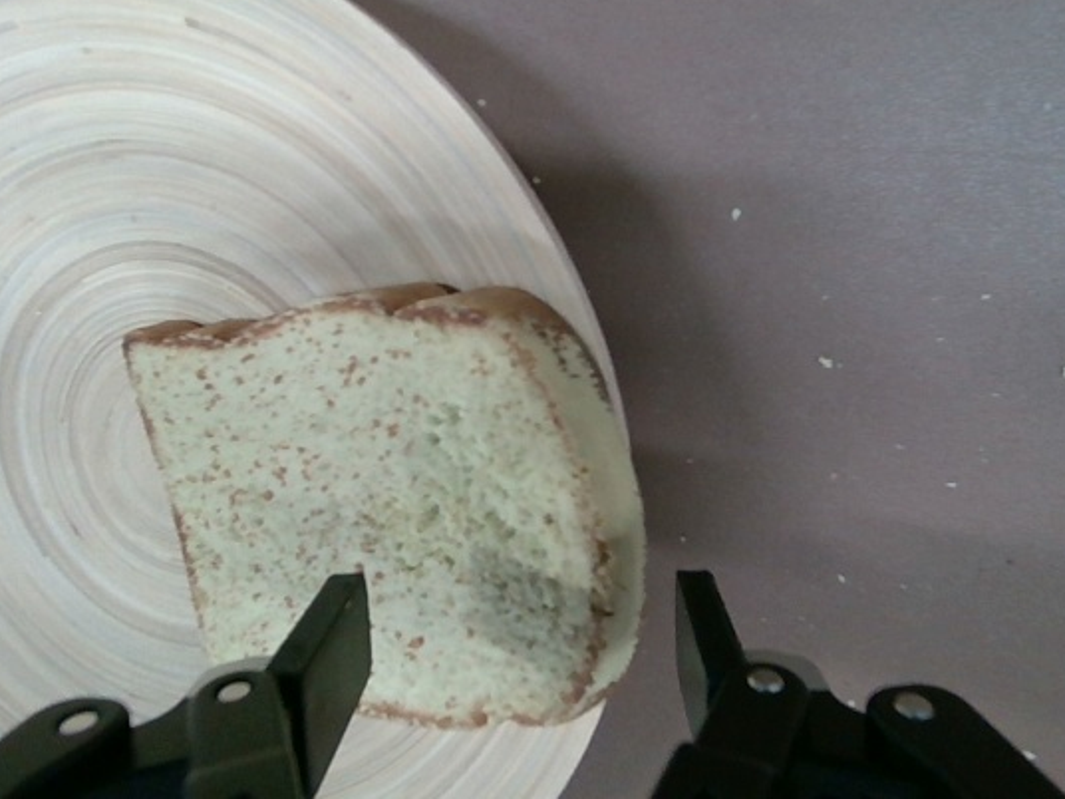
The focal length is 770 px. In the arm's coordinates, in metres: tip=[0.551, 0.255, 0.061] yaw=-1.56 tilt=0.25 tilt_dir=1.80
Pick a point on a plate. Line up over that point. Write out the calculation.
Plate: pixel (175, 134)
Spot straight below the gripper: (526, 594)
Error right in the picture: about -0.108 m
Error up in the picture: about 0.103 m
Picture right, in the arm's axes = (cos(yaw), sin(yaw)) = (cos(-1.56), sin(-1.56)) = (0.011, -1.000)
Picture up, in the arm's axes = (-sin(yaw), cos(yaw)) = (1.000, 0.011)
Move = error right * picture right + error up * picture up = -0.108 * (0.011, -1.000) + 0.103 * (1.000, 0.011) = (0.102, 0.109) m
Goal = tip + move = (0.551, 0.255) + (0.102, 0.109) = (0.653, 0.364) m
Distance to move = sqrt(0.102^2 + 0.109^2) = 0.149 m
Lined up already (within 0.02 m)? 0.149 >= 0.02, so no
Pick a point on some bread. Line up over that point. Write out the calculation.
Bread: pixel (414, 436)
Spot straight below the gripper: (526, 594)
Error right in the picture: about -0.029 m
Error up in the picture: about 0.031 m
Picture right, in the arm's axes = (cos(yaw), sin(yaw)) = (cos(-1.56), sin(-1.56)) = (0.011, -1.000)
Picture up, in the arm's axes = (-sin(yaw), cos(yaw)) = (1.000, 0.011)
Move = error right * picture right + error up * picture up = -0.029 * (0.011, -1.000) + 0.031 * (1.000, 0.011) = (0.031, 0.029) m
Goal = tip + move = (0.551, 0.255) + (0.031, 0.029) = (0.582, 0.284) m
Distance to move = sqrt(0.031^2 + 0.029^2) = 0.042 m
Lined up already (within 0.02 m)? 0.042 >= 0.02, so no
